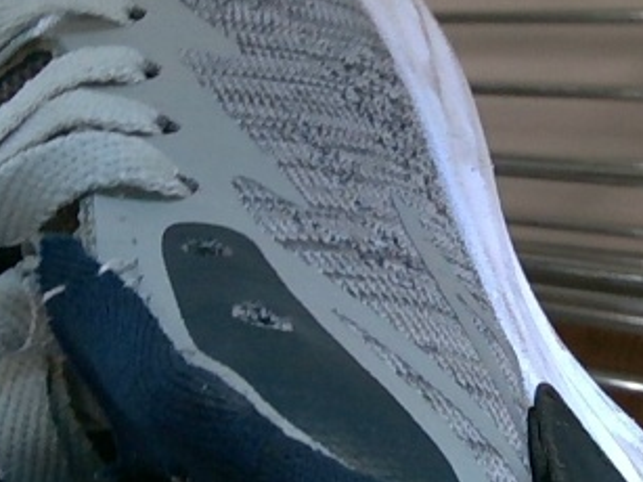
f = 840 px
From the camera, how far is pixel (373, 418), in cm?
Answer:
approximately 7.3 cm
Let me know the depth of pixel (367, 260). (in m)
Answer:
approximately 0.097 m
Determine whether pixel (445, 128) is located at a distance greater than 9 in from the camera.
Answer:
no
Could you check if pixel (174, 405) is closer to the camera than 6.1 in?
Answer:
yes
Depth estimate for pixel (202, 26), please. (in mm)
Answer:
approximately 131 mm
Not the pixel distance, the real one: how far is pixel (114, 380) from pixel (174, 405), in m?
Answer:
approximately 0.007 m
